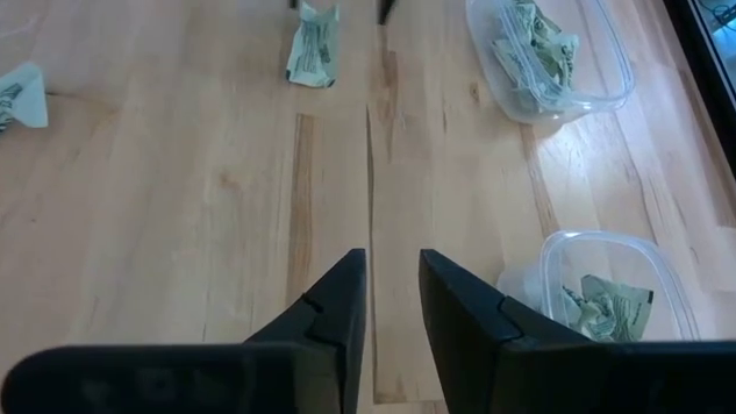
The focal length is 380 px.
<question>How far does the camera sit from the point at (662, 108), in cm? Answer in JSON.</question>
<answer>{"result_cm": 34.9}</answer>
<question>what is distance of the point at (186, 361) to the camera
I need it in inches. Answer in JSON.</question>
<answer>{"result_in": 1.4}</answer>
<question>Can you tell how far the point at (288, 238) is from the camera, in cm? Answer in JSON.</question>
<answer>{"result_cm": 19.4}</answer>
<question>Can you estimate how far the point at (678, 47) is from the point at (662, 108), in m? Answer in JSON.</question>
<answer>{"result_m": 0.110}</answer>
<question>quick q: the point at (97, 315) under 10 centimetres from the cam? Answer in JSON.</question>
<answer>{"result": false}</answer>
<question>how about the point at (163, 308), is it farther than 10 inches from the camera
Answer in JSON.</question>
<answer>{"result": false}</answer>
